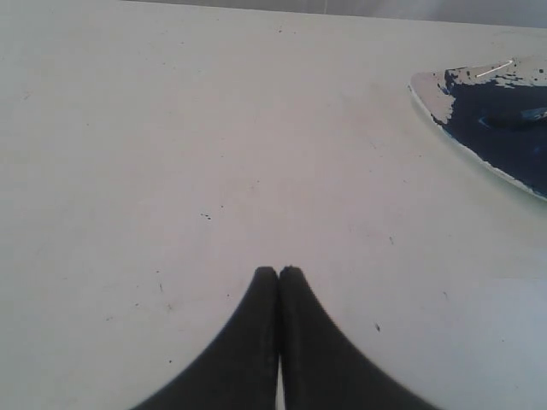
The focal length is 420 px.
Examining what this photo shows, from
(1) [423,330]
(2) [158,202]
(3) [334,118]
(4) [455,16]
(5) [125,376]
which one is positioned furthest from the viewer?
(4) [455,16]

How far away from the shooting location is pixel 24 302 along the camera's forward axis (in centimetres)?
26.0

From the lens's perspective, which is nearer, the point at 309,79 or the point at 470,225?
the point at 470,225

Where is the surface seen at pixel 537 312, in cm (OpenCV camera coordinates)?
(17.7, 8.4, 28.4)

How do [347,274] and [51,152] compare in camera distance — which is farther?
[51,152]

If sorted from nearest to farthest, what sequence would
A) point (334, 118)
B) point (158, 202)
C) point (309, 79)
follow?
point (158, 202) → point (334, 118) → point (309, 79)

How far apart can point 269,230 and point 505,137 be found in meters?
0.271

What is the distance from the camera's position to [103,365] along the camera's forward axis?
236 mm

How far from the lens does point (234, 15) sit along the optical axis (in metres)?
0.631

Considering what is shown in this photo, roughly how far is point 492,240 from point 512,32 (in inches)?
19.61

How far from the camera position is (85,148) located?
1.234 ft

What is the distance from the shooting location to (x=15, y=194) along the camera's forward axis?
12.91 inches

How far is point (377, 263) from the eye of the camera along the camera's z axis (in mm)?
306

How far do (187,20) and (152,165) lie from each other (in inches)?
12.63

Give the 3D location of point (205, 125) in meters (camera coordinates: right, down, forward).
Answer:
(-0.066, -0.060, 0.417)

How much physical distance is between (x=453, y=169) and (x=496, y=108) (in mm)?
128

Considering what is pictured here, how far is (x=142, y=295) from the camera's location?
0.271 metres

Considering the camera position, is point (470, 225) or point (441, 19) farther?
point (441, 19)

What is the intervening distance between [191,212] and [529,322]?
24.7cm

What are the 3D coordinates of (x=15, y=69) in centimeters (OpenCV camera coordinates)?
(-28.2, -12.8, 46.7)

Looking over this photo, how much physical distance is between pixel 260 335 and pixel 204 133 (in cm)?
34.2

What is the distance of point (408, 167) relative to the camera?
0.393 meters

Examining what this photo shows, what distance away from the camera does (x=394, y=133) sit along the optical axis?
435 mm
